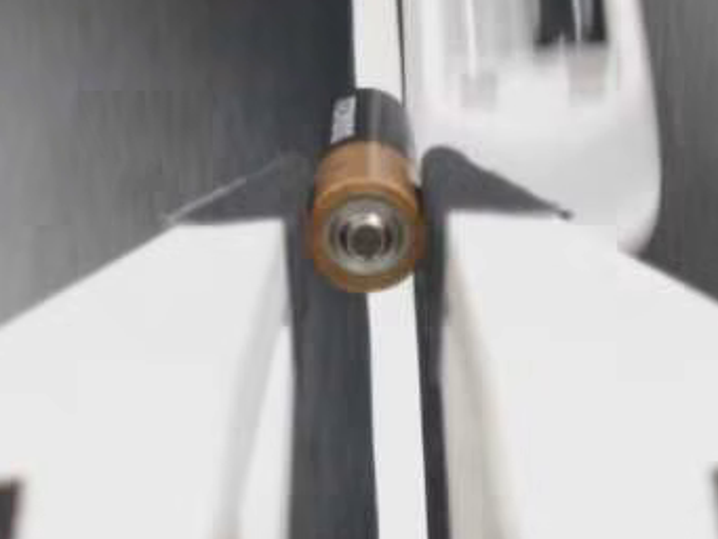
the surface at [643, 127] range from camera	25 cm
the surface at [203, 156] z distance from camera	27 cm
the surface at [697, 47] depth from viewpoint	27 cm
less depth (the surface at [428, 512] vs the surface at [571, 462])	the surface at [571, 462]
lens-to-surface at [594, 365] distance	7 cm
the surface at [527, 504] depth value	6 cm
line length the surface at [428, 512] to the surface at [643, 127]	8 cm
